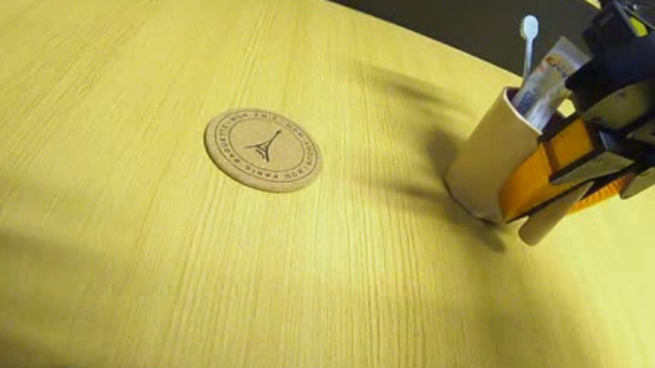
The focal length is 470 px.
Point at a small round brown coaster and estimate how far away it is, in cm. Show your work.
Location: (261, 146)
Edge pixels: (206, 127), (317, 171)
Apparent size = √((317 − 206)² + (171 − 127)²) = 119 px
Real size ≈ 9.3 cm
Depth = focal length × real size / apparent size = 470 × 9.3 / 119 = 36.7 cm
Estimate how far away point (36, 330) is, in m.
0.202
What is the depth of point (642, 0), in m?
0.487
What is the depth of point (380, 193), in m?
0.367
